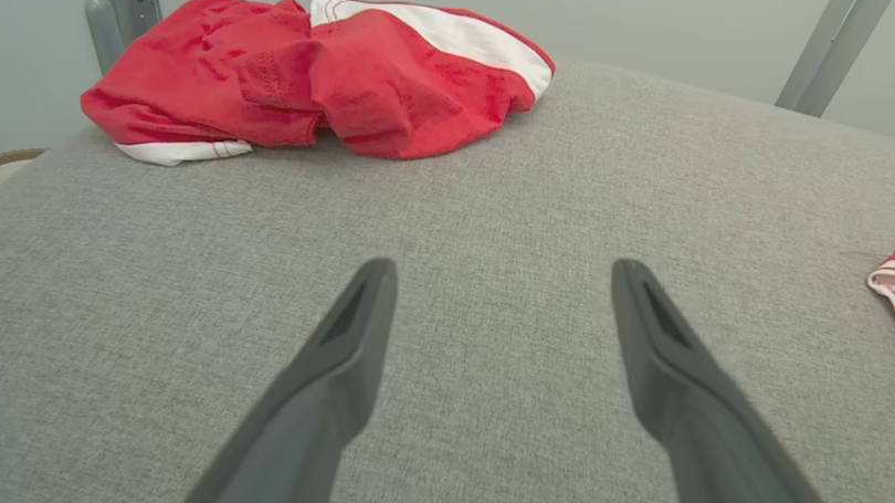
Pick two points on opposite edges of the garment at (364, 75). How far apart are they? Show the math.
Real size ≈ 27.7 cm
Edge pixels: (97, 83), (553, 70)
Apparent size = √((553 − 97)² + (83 − 70)²) = 456 px
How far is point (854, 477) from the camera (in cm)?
20.3
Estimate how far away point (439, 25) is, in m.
0.35
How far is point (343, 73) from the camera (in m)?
0.25
